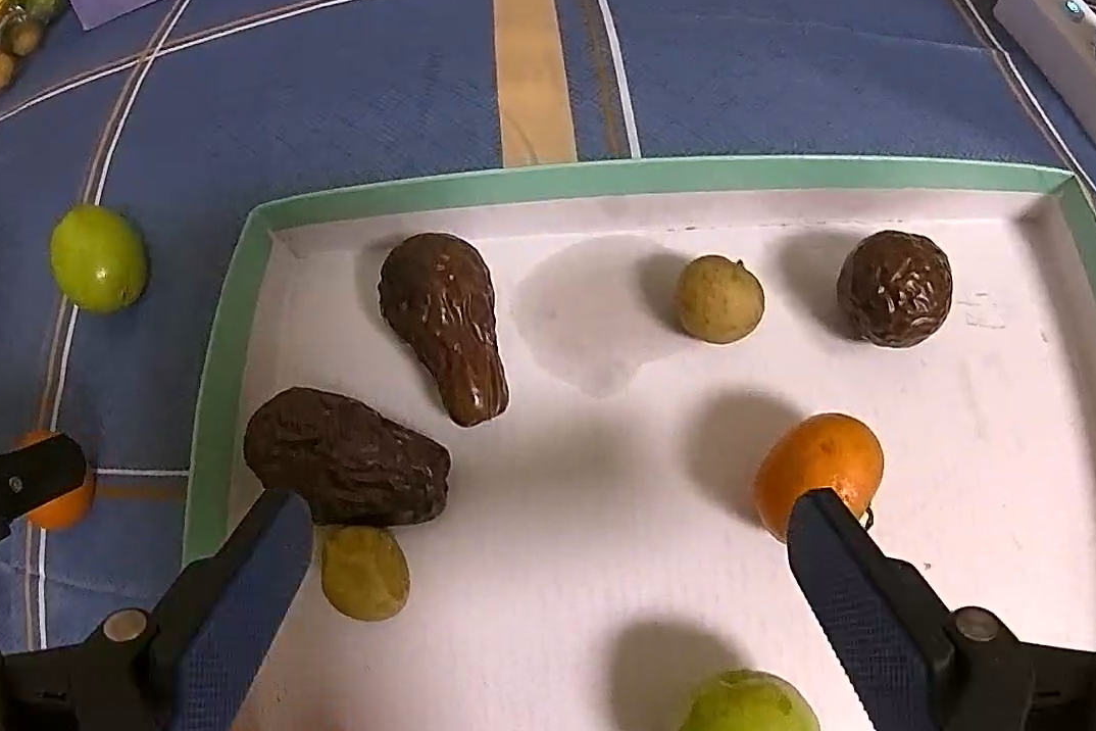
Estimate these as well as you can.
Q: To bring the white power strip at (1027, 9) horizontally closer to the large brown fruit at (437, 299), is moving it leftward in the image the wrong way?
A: no
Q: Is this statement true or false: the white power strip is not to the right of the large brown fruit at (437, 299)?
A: false
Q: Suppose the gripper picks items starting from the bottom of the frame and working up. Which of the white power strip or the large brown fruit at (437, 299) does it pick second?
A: the white power strip
